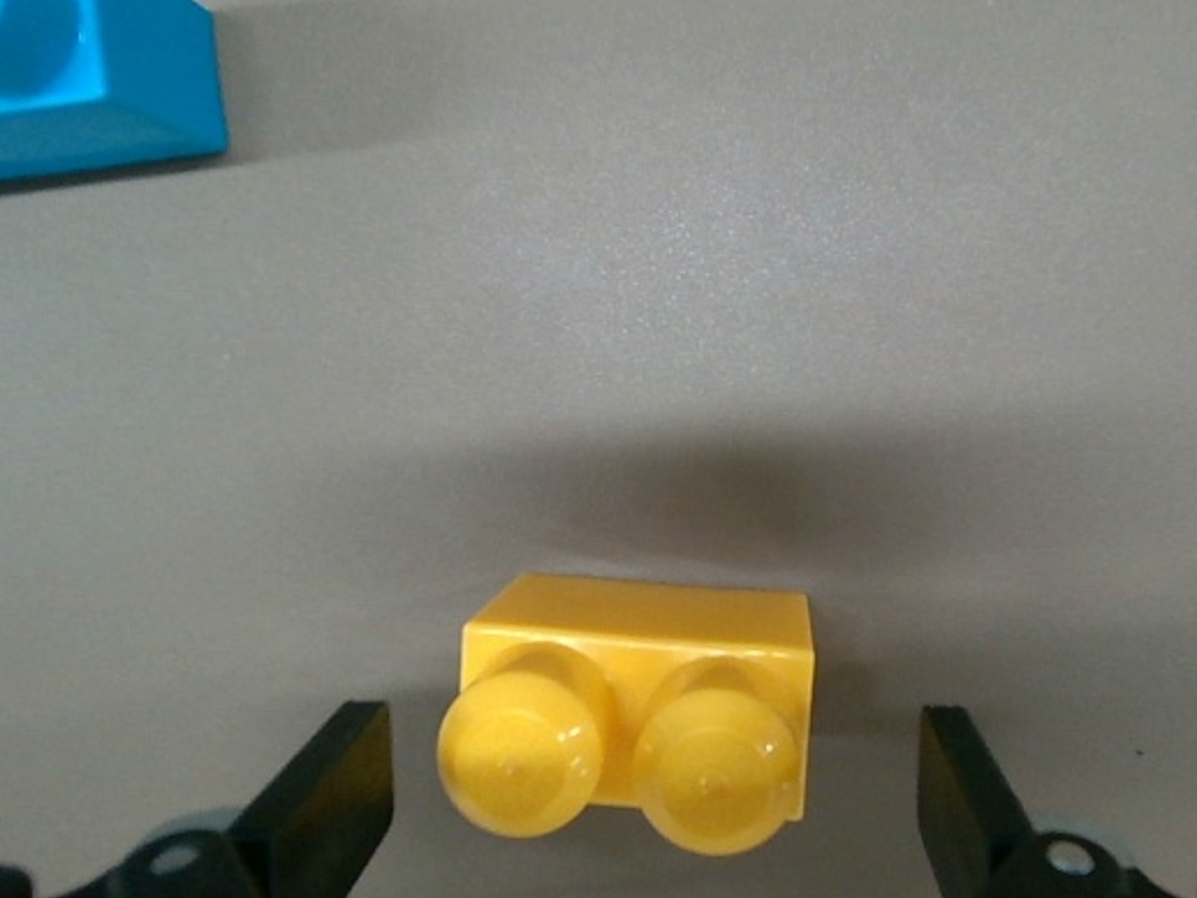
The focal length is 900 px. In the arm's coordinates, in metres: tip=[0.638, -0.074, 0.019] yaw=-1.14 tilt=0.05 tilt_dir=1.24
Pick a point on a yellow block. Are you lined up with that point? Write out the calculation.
Yellow block: at (635, 709)
Going straight down, the gripper lands at: (659, 724)
Error right in the picture ~ -0.005 m
Error up in the picture ~ 0.001 m
Picture right, in the arm's axes = (cos(yaw), sin(yaw)) = (cos(-1.14), sin(-1.14)) = (0.418, -0.909)
Picture up, in the arm's axes = (-sin(yaw), cos(yaw)) = (0.909, 0.418)
Move = error right * picture right + error up * picture up = -0.005 * (0.418, -0.909) + 0.001 * (0.909, 0.418) = (-0.001, 0.005) m
Target = tip + move = (0.638, -0.074) + (-0.001, 0.005) = (0.637, -0.069) m
Distance to move = sqrt((-0.001)**2 + 0.005**2) = 0.005 m
Lined up (within 0.02 m)? 0.005 < 0.02, so yes
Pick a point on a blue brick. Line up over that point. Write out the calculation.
Blue brick: at (84, 49)
Going straight down, the gripper lands at: (659, 724)
Error right in the picture ~ -0.097 m
Error up in the picture ~ 0.123 m
Picture right, in the arm's axes = (cos(yaw), sin(yaw)) = (cos(-1.14), sin(-1.14)) = (0.418, -0.909)
Picture up, in the arm's axes = (-sin(yaw), cos(yaw)) = (0.909, 0.418)
Move = error right * picture right + error up * picture up = -0.097 * (0.418, -0.909) + 0.123 * (0.909, 0.418) = (0.071, 0.140) m
Target = tip + move = (0.638, -0.074) + (0.071, 0.140) = (0.709, 0.066) m
Distance to move = sqrt(0.071**2 + 0.140**2) = 0.157 m
Lined up before moving (within 0.02 m)? 0.157 >= 0.02, so no
